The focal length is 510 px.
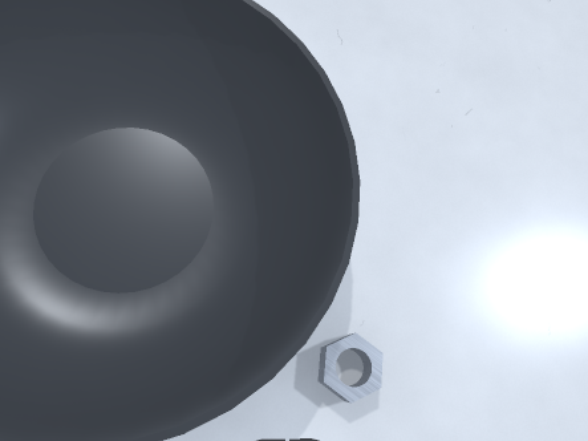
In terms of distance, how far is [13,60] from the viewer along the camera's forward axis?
230mm

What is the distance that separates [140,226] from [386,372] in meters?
0.133

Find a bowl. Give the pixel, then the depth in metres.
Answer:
[100,205], 0.235 metres

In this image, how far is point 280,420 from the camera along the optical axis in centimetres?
22.5

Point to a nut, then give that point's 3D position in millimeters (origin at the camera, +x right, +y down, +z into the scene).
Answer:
(368, 373), at (33, 68, 227)

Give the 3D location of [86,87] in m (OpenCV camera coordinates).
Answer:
(-0.100, -0.064, 0.245)

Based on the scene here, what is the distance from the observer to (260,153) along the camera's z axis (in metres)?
0.246

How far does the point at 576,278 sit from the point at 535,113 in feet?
0.313

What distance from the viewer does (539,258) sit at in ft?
0.871

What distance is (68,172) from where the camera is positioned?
237 millimetres

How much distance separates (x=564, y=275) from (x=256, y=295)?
163mm

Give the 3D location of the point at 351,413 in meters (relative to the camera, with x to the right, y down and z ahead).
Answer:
(0.026, 0.087, 0.230)

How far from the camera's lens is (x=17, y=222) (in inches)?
8.95

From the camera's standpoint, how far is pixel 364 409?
0.760 feet

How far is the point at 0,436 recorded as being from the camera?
16.5 centimetres
